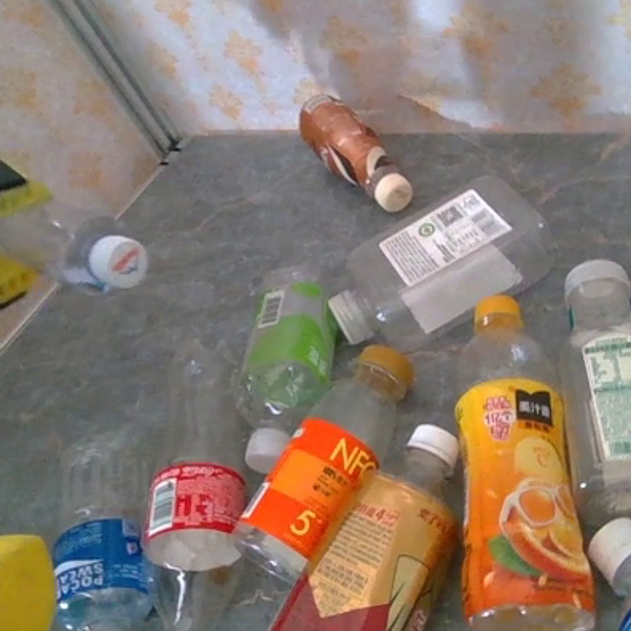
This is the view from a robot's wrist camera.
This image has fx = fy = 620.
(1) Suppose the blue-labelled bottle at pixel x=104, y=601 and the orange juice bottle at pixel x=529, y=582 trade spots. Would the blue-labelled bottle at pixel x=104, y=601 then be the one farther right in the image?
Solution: Yes.
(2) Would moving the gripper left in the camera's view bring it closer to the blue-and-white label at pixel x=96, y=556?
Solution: Yes.
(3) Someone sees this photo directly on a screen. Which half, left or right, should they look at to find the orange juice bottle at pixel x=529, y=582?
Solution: Right.
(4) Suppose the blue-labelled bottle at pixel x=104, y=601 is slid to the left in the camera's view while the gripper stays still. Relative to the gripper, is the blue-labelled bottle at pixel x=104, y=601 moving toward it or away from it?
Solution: Away from it.
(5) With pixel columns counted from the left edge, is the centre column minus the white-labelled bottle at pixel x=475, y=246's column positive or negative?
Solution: Negative.
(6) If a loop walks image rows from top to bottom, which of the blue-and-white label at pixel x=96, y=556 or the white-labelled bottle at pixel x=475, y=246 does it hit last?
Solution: The blue-and-white label.
